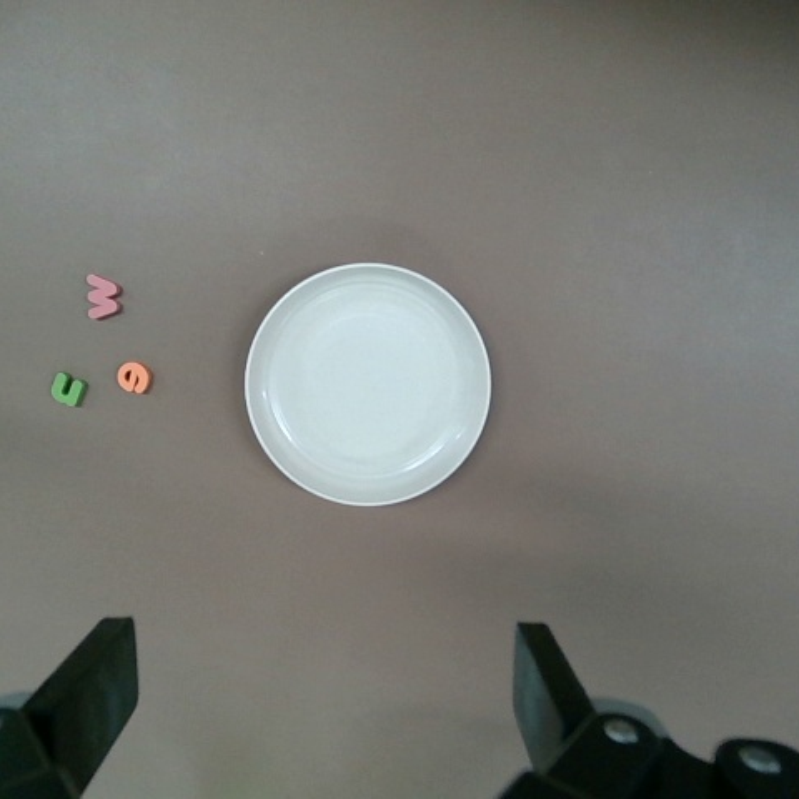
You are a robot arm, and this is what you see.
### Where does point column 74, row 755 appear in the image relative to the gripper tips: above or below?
Below.

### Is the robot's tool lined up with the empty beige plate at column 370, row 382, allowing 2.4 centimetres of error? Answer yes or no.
No.

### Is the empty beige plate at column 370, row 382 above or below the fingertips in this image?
Above.

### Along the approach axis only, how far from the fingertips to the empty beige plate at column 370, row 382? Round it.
Approximately 15 inches.

